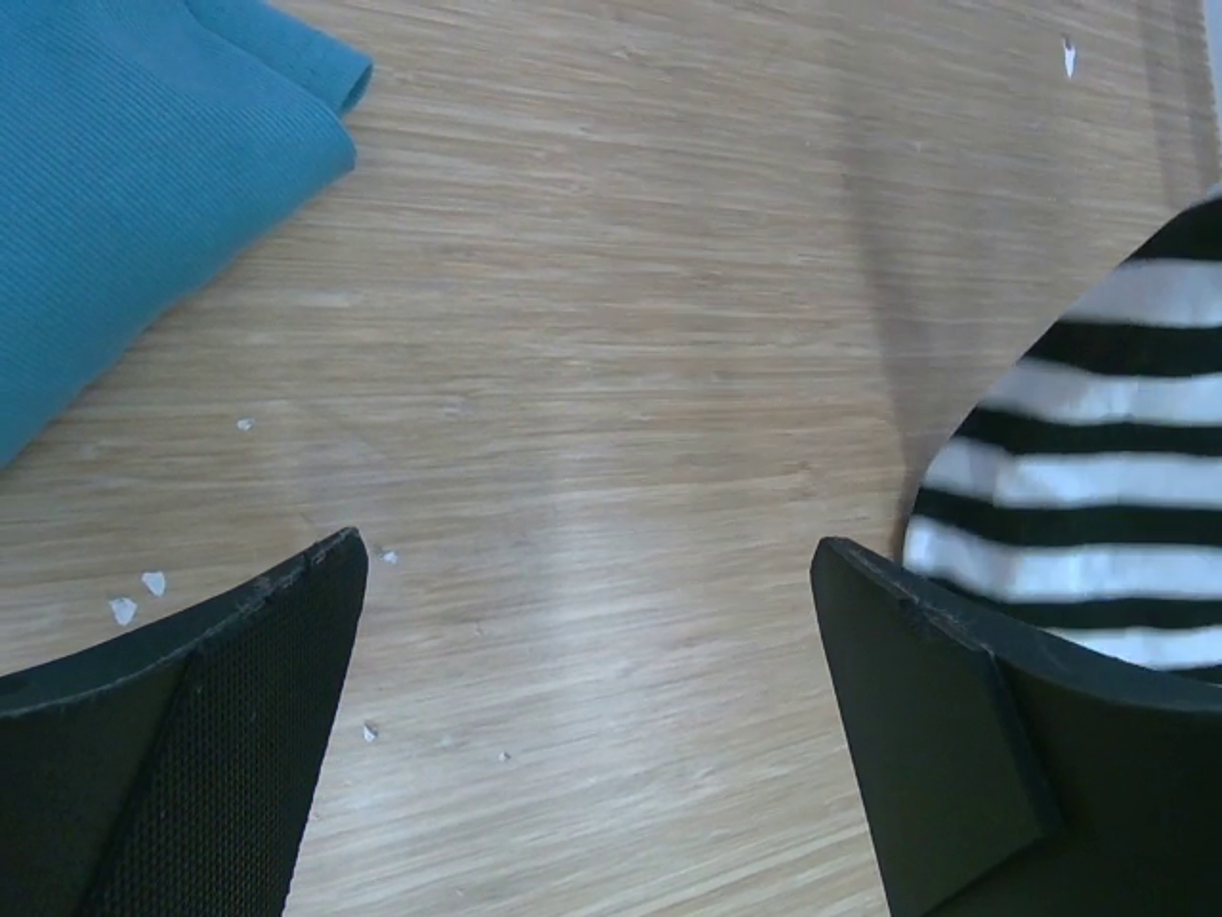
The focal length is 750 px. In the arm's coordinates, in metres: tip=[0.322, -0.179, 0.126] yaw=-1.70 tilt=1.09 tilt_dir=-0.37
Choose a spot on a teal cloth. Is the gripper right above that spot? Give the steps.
Teal cloth: at (172, 125)
Spot straight below the gripper: (457, 565)
Gap right in the image ≈ -0.087 m
Gap up in the image ≈ 0.104 m
Image right, in the arm's axes = (cos(yaw), sin(yaw)) = (cos(-1.70), sin(-1.70)) = (-0.129, -0.992)
Image up, in the arm's axes = (-sin(yaw), cos(yaw)) = (0.992, -0.129)
Move = gap right × image right + gap up × image up = -0.087 × (-0.129, -0.992) + 0.104 × (0.992, -0.129) = (0.114, 0.073) m
Goal = tip + move = (0.322, -0.179) + (0.114, 0.073) = (0.436, -0.106) m
Distance to move = √(0.114² + 0.073²) = 0.135 m
Lined up (within 0.02 m)? 0.135 ≥ 0.02, so no
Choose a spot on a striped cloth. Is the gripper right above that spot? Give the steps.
Striped cloth: at (1066, 511)
Spot straight below the gripper: (457, 565)
Gap right in the image ≈ 0.223 m
Gap up in the image ≈ 0.021 m
Image right, in the arm's axes = (cos(yaw), sin(yaw)) = (cos(-1.70), sin(-1.70)) = (-0.129, -0.992)
Image up, in the arm's axes = (-sin(yaw), cos(yaw)) = (0.992, -0.129)
Move = gap right × image right + gap up × image up = 0.223 × (-0.129, -0.992) + 0.021 × (0.992, -0.129) = (-0.008, -0.224) m
Goal = tip + move = (0.322, -0.179) + (-0.008, -0.224) = (0.314, -0.403) m
Distance to move = √((-0.008)² + (-0.224)²) = 0.224 m
Lined up (within 0.02 m)? 0.224 ≥ 0.02, so no
